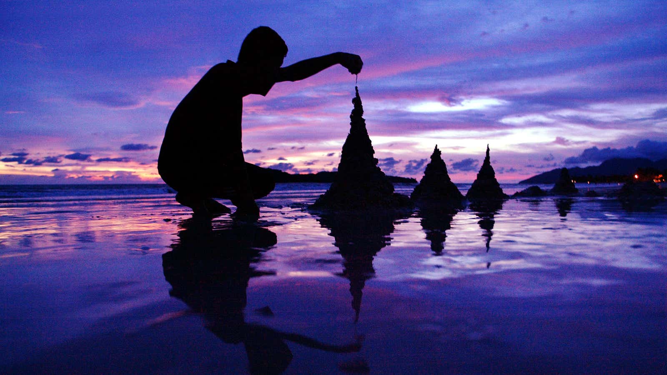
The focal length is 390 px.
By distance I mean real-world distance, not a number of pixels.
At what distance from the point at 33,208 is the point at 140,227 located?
8.82m

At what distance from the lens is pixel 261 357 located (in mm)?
1374

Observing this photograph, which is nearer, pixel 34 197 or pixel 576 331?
pixel 576 331

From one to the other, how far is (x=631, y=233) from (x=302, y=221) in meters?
4.18

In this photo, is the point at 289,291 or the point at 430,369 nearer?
the point at 430,369

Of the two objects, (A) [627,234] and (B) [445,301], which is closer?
(B) [445,301]

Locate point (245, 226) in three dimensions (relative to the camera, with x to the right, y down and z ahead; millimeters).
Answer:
(-1119, 500, 5004)

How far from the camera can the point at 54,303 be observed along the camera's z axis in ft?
6.53

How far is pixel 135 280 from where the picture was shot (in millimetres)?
2418

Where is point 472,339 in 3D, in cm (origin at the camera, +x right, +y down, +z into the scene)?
(52, 57, 148)

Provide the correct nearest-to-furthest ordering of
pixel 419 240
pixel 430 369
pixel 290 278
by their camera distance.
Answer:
pixel 430 369 < pixel 290 278 < pixel 419 240

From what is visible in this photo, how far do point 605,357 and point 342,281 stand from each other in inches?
52.4

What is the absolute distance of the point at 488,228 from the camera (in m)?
5.07

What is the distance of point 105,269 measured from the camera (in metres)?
2.74

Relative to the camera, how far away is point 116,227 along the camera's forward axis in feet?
18.5

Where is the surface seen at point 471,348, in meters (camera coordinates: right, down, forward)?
(0.49, 0.57, 1.40)

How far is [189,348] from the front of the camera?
1.43 m

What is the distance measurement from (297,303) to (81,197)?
2503 cm

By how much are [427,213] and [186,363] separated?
7.00 m

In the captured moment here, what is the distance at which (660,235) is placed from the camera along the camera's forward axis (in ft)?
13.7

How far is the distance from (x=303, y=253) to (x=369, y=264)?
67 cm

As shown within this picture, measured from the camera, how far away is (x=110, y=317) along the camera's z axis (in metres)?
1.76

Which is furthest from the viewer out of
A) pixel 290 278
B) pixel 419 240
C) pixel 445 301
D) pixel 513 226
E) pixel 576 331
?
pixel 513 226
